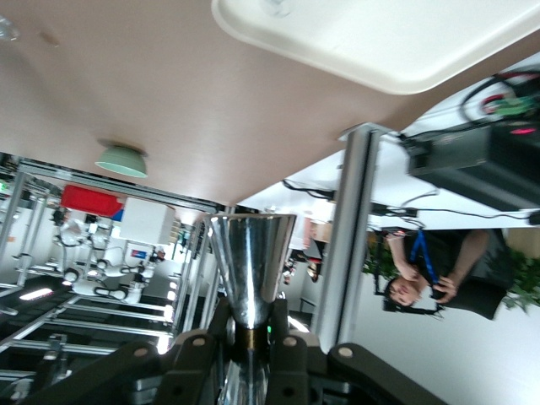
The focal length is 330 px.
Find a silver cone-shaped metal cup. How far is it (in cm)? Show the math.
Position in the image: (250, 242)
Endpoints: (250, 214), (250, 328)
Apparent span = 328 - 214 = 114 px
Real span ≈ 4.8 cm
Depth = focal length · real span / apparent span = 330 · 4.8 / 114 = 13.9 cm
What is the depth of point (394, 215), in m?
1.005
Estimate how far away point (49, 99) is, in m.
0.605
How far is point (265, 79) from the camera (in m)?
0.395
